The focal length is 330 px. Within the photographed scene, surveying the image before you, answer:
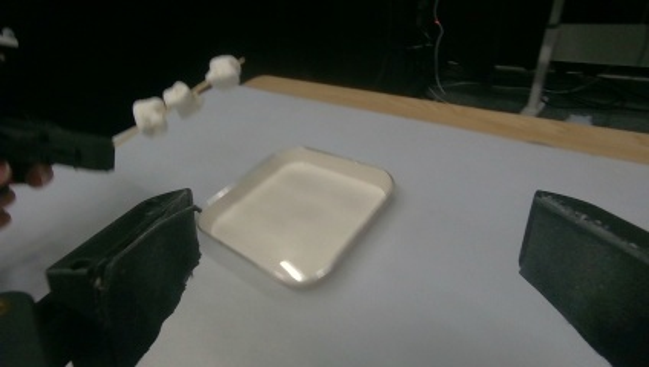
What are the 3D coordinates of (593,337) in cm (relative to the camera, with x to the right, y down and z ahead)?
(5.6, 3.2, 6.8)

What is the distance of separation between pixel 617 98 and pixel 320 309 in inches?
75.75

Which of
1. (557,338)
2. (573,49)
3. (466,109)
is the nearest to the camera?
(557,338)

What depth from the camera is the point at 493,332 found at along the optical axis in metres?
0.208

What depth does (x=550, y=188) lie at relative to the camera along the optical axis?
299 millimetres

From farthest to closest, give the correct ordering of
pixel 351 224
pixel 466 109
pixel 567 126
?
pixel 466 109, pixel 567 126, pixel 351 224

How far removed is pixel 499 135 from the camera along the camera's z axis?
1.319 ft

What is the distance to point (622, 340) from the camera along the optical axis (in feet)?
0.206

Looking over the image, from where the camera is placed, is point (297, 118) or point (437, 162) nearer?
point (437, 162)

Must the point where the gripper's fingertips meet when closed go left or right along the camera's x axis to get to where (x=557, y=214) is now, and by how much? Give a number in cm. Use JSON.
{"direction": "right", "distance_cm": 4.5}

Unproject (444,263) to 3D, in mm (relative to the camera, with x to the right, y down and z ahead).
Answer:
(92, 62, 253)

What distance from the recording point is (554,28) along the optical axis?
1336 millimetres

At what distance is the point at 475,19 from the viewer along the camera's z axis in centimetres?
154.3

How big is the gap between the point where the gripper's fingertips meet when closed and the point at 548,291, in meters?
0.059

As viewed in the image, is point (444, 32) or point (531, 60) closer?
point (531, 60)

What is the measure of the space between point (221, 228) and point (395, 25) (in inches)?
59.57

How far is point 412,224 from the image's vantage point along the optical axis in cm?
29.0

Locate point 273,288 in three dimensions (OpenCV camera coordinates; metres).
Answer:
(-0.040, 0.082, 0.259)

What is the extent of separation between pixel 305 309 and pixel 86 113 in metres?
0.936

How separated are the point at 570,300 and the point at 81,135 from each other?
0.939 ft

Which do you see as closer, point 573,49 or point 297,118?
point 297,118

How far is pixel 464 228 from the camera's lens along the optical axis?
0.277 meters

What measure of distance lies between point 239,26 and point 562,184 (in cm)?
128.9

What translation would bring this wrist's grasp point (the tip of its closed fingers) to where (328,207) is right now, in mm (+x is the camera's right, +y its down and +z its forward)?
(-5, 17, 210)

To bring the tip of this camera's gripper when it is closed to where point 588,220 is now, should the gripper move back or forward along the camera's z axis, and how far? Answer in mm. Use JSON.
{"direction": "back", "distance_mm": 43}

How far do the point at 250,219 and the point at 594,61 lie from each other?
163.1 centimetres

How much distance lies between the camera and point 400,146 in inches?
15.33
